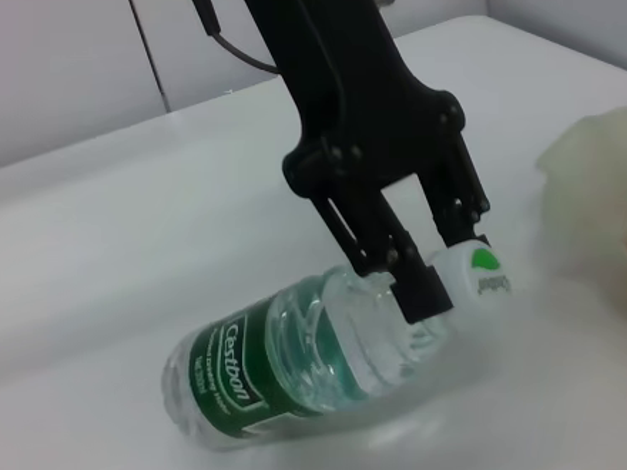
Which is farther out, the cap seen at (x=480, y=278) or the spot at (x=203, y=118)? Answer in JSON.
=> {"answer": "spot at (x=203, y=118)"}
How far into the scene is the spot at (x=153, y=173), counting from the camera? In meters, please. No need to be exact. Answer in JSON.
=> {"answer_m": 0.75}
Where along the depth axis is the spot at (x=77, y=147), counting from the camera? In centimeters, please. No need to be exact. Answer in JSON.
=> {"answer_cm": 85}
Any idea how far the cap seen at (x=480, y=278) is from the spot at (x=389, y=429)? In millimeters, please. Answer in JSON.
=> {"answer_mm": 106}
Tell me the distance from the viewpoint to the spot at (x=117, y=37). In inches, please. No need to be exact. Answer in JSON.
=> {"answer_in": 33}
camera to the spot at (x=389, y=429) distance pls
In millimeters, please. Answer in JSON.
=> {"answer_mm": 419}
